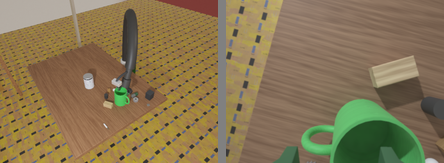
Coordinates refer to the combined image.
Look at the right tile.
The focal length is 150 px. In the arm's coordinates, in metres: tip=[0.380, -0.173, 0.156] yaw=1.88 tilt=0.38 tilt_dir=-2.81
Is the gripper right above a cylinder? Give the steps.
Cylinder: pixel (437, 107)
Going straight down, the gripper lands at: (339, 115)
Offset right in the picture: about 0.133 m
Offset up in the picture: about 0.021 m
Picture right, in the arm's axes = (cos(yaw), sin(yaw)) = (cos(1.88), sin(1.88)) = (-0.304, 0.953)
Picture up, in the arm's axes = (-sin(yaw), cos(yaw)) = (-0.953, -0.304)
Move = offset right * picture right + offset up * picture up = 0.133 * (-0.304, 0.953) + 0.021 * (-0.953, -0.304) = (-0.060, 0.120) m
New position = tip + move = (0.380, -0.173) + (-0.060, 0.120) = (0.320, -0.053) m
Length of the move = sqrt((-0.060)^2 + 0.120^2) = 0.134 m
Lined up (within 0.02 m)? 0.134 >= 0.02, so no
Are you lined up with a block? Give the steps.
Block: pixel (393, 72)
Going straight down, the gripper lands at: (339, 115)
Offset right in the picture: about 0.074 m
Offset up in the picture: about 0.069 m
Picture right, in the arm's axes = (cos(yaw), sin(yaw)) = (cos(1.88), sin(1.88)) = (-0.304, 0.953)
Picture up, in the arm's axes = (-sin(yaw), cos(yaw)) = (-0.953, -0.304)
Move = offset right * picture right + offset up * picture up = 0.074 * (-0.304, 0.953) + 0.069 * (-0.953, -0.304) = (-0.088, 0.050) m
New position = tip + move = (0.380, -0.173) + (-0.088, 0.050) = (0.292, -0.123) m
Length of the move = sqrt((-0.088)^2 + 0.050^2) = 0.101 m
Lined up (within 0.02 m)? 0.101 >= 0.02, so no
